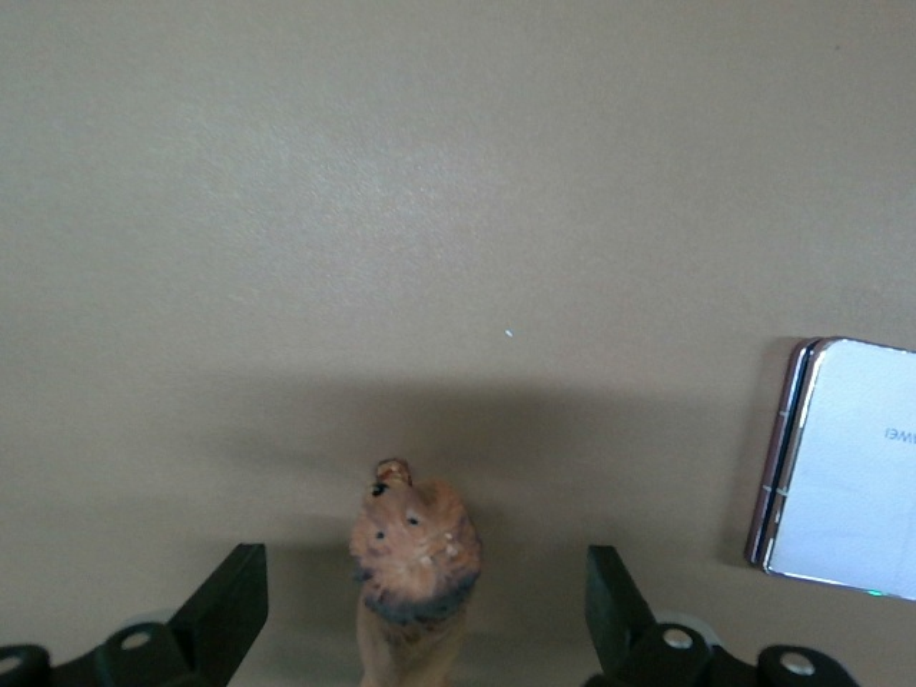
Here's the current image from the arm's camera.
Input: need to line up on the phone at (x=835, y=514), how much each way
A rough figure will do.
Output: Right by 14 cm and up by 0 cm
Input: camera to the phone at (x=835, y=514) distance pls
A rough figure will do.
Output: 19 cm
